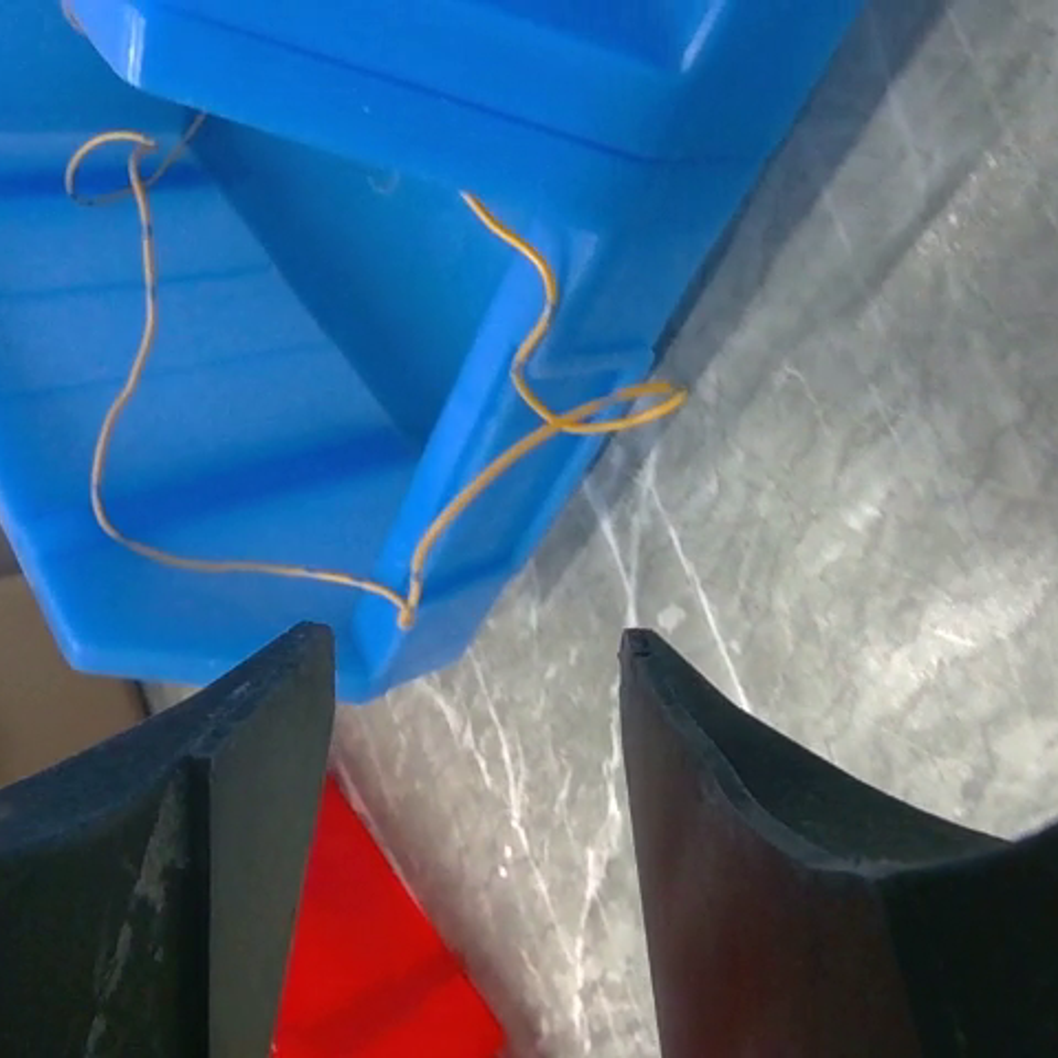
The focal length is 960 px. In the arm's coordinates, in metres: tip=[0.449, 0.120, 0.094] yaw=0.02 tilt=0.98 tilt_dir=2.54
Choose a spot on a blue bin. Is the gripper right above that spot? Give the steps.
Blue bin: at (600, 111)
Going straight down, the gripper lands at: (786, 525)
Gap right in the picture ≈ 0.008 m, ignoring height (the point only appears left of the landing spot because of the viewpoint)
Gap up in the picture ≈ 0.076 m
Picture right, in the arm's axes = (cos(yaw), sin(yaw)) = (cos(0.02), sin(0.02)) = (1.000, 0.020)
Picture up, in the arm's axes = (-sin(yaw), cos(yaw)) = (-0.020, 1.000)
Move = gap right × picture right + gap up × picture up = 0.008 × (1.000, 0.020) + 0.076 × (-0.020, 1.000) = (0.006, 0.076) m
Goal = tip + move = (0.449, 0.120) + (0.006, 0.076) = (0.455, 0.196) m
Distance to move = √(0.006² + 0.076²) = 0.076 m
Lined up (within 0.02 m)? 0.076 ≥ 0.02, so no
